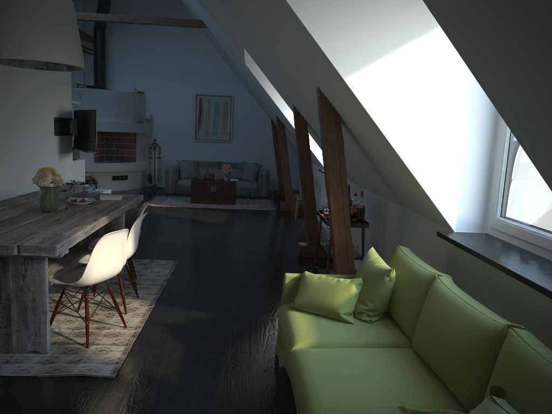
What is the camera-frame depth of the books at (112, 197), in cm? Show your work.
Edges: (99, 197), (122, 197)
True size across the line of sight ≈ 23.0 cm
Size in pixels = 122 − 99 = 23 px
Focal length ≈ 480 px
Depth = focal length × true size ÷ size in pixels = 480 × 23.0 ÷ 23 = 480.0 cm
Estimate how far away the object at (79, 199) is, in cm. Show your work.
Edges: (65, 200), (91, 201)
True size across the line of sight ≈ 24.3 cm
Size in pixels = √((91 − 65)² + (201 − 200)²) = 26 px
Depth = focal length × true size ÷ size in pixels = 480 × 24.3 ÷ 26 = 448.6 cm
